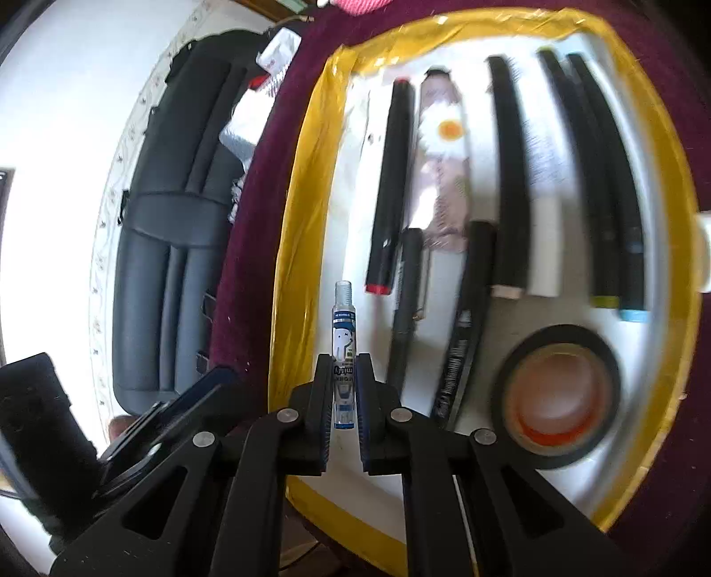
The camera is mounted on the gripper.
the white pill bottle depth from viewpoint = White pill bottle not found.
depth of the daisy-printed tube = 11.6cm.
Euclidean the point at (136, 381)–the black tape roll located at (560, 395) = 124.8cm.
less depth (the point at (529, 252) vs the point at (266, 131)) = The point at (529, 252).
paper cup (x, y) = Not found.
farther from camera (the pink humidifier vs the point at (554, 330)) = No pink humidifier in view.
